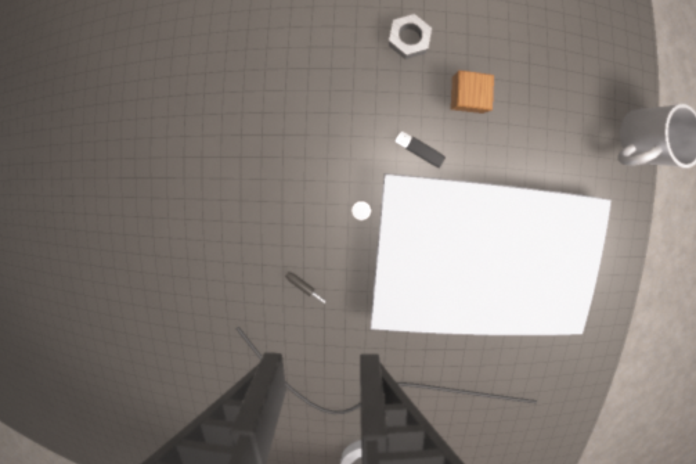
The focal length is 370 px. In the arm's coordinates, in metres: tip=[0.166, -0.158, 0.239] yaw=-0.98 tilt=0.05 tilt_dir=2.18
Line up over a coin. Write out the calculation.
Coin: at (361, 211)
Going straight down, the gripper lands at: (361, 210)
Error right in the image ≈ 0.000 m
Error up in the image ≈ 0.000 m
Image right, in the arm's axes = (cos(yaw), sin(yaw)) = (cos(-0.98), sin(-0.98)) = (0.557, -0.830)
Image up, in the arm's axes = (-sin(yaw), cos(yaw)) = (0.830, 0.557)
Move = error right × image right + error up × image up = 0.000 × (0.557, -0.830) + 0.000 × (0.830, 0.557) = (0.000, 0.000) m
Goal = tip + move = (0.166, -0.158) + (0.000, 0.000) = (0.166, -0.158) m
Distance to move = √(0.000² + 0.000²) = 0.000 m
Lined up already (within 0.02 m)? 0.000 < 0.02, so yes
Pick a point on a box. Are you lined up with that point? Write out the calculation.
Box: at (484, 258)
Going straight down, the gripper lands at: (361, 210)
Error right in the image ≈ 0.122 m
Error up in the image ≈ -0.041 m
Image right, in the arm's axes = (cos(yaw), sin(yaw)) = (cos(-0.98), sin(-0.98)) = (0.557, -0.830)
Image up, in the arm's axes = (-sin(yaw), cos(yaw)) = (0.830, 0.557)
Move = error right × image right + error up × image up = 0.122 × (0.557, -0.830) + (-0.041) × (0.830, 0.557) = (0.034, -0.124) m
Goal = tip + move = (0.166, -0.158) + (0.034, -0.124) = (0.200, -0.282) m
Distance to move = √(0.034² + (-0.124)²) = 0.129 m
Lined up (within 0.02 m)? 0.129 ≥ 0.02, so no
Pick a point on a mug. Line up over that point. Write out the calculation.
Mug: at (653, 136)
Going straight down, the gripper lands at: (361, 210)
Error right in the image ≈ 0.305 m
Error up in the image ≈ 0.090 m
Image right, in the arm's axes = (cos(yaw), sin(yaw)) = (cos(-0.98), sin(-0.98)) = (0.557, -0.830)
Image up, in the arm's axes = (-sin(yaw), cos(yaw)) = (0.830, 0.557)
Move = error right × image right + error up × image up = 0.305 × (0.557, -0.830) + 0.090 × (0.830, 0.557) = (0.245, -0.203) m
Goal = tip + move = (0.166, -0.158) + (0.245, -0.203) = (0.411, -0.361) m
Distance to move = √(0.245² + (-0.203)²) = 0.318 m
Lined up already (within 0.02 m)? 0.318 ≥ 0.02, so no
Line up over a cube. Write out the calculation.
Cube: at (472, 92)
Going straight down, the gripper lands at: (361, 210)
Error right in the image ≈ 0.106 m
Error up in the image ≈ 0.118 m
Image right, in the arm's axes = (cos(yaw), sin(yaw)) = (cos(-0.98), sin(-0.98)) = (0.557, -0.830)
Image up, in the arm's axes = (-sin(yaw), cos(yaw)) = (0.830, 0.557)
Move = error right × image right + error up × image up = 0.106 × (0.557, -0.830) + 0.118 × (0.830, 0.557) = (0.157, -0.022) m
Goal = tip + move = (0.166, -0.158) + (0.157, -0.022) = (0.323, -0.180) m
Distance to move = √(0.157² + (-0.022)²) = 0.159 m
Lined up already (within 0.02 m)? 0.159 ≥ 0.02, so no
